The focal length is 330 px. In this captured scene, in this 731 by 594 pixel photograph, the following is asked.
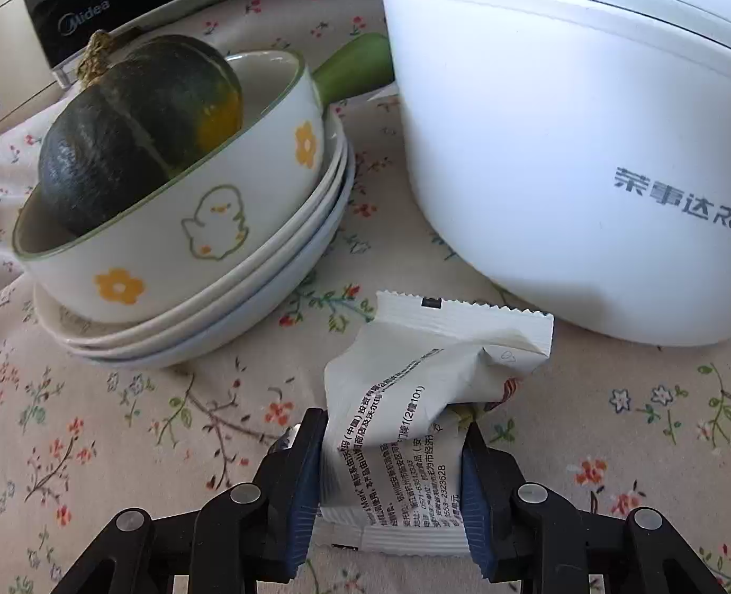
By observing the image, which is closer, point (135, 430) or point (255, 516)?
point (255, 516)

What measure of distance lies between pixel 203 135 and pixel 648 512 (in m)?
0.178

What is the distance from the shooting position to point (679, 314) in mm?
105

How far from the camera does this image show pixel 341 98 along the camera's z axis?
0.561ft

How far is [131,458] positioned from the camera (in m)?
0.129

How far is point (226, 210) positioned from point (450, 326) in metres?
0.081

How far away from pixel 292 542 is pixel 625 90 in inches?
4.84

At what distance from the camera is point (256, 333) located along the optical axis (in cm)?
15.8

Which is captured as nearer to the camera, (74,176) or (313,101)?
(74,176)

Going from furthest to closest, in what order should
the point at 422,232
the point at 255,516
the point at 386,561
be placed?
1. the point at 422,232
2. the point at 386,561
3. the point at 255,516

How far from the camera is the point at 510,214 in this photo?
0.366 feet

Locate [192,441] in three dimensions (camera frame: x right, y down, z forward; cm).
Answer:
(-6.8, 5.5, 13.1)

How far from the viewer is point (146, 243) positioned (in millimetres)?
110

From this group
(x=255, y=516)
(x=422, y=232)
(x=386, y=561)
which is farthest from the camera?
(x=422, y=232)

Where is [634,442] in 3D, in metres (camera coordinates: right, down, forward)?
(0.095, 0.051, 0.104)

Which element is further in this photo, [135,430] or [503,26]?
[135,430]

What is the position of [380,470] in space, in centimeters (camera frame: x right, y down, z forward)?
(0.3, 4.5, 9.4)

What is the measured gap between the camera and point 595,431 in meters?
0.110

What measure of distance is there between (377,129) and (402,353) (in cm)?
18.4

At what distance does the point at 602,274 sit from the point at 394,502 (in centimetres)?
9.5

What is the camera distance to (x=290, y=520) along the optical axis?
0.231 ft

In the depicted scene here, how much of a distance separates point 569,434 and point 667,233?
0.241 feet

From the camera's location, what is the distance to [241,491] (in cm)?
7.6
